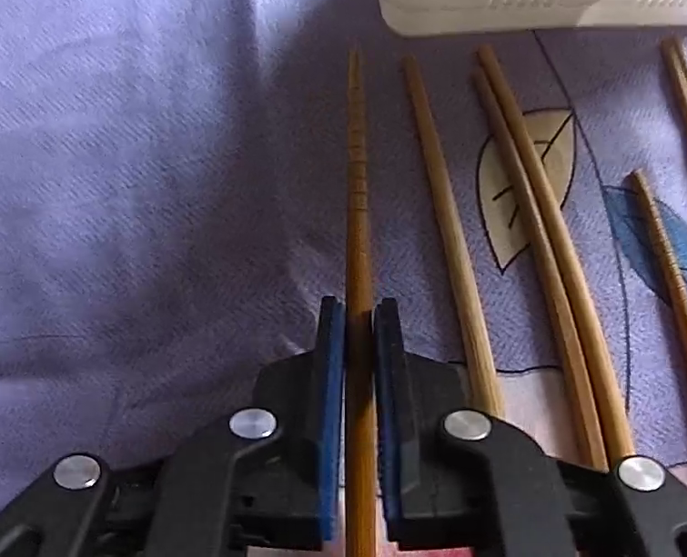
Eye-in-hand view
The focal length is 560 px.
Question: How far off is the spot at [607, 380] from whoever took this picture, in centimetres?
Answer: It's about 14.3 cm away.

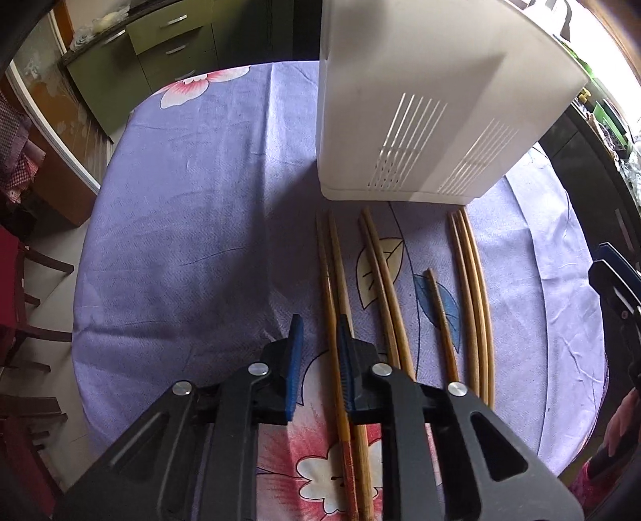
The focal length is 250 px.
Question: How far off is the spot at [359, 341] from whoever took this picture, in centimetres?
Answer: It's about 9.8 cm away.

